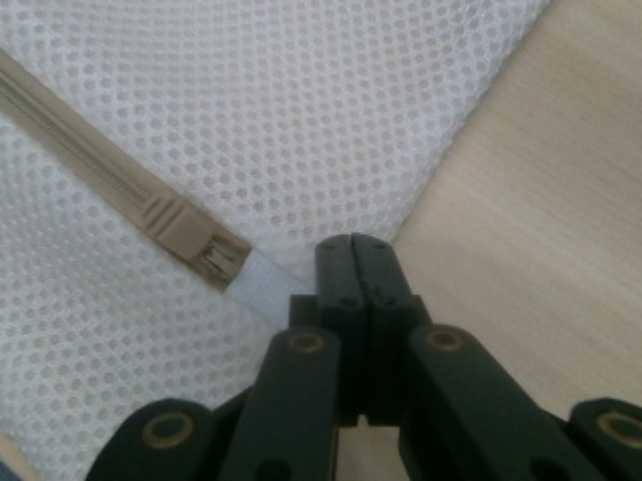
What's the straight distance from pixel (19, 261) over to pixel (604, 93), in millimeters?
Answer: approximately 179mm
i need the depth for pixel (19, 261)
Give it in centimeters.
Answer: approximately 11.6cm
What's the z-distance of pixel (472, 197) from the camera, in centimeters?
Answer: approximately 13.7cm
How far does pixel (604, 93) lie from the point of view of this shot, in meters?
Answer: approximately 0.137m
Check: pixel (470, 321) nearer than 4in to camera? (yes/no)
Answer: no
